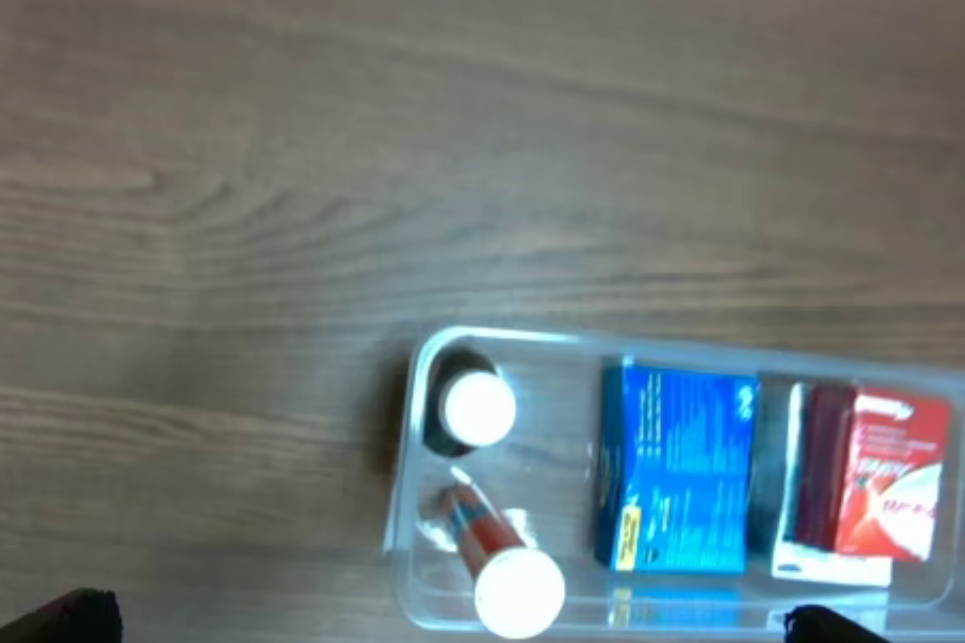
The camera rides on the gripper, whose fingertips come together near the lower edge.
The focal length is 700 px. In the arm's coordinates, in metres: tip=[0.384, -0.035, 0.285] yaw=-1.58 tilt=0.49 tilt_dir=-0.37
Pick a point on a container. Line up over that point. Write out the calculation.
Container: at (953, 599)
Where the gripper would land: (347, 445)
Offset right in the picture: about 0.329 m
Offset up in the picture: about -0.082 m
Picture right, in the arm's axes = (cos(yaw), sin(yaw)) = (cos(-1.58), sin(-1.58)) = (-0.009, -1.000)
Picture up, in the arm's axes = (-sin(yaw), cos(yaw)) = (1.000, -0.009)
Move = offset right * picture right + offset up * picture up = 0.329 * (-0.009, -1.000) + (-0.082) * (1.000, -0.009) = (-0.085, -0.328) m
New position = tip + move = (0.384, -0.035) + (-0.085, -0.328) = (0.299, -0.363) m
Length of the move = sqrt((-0.085)^2 + (-0.328)^2) = 0.339 m
Lined up before the move (within 0.02 m)? 0.339 >= 0.02, so no
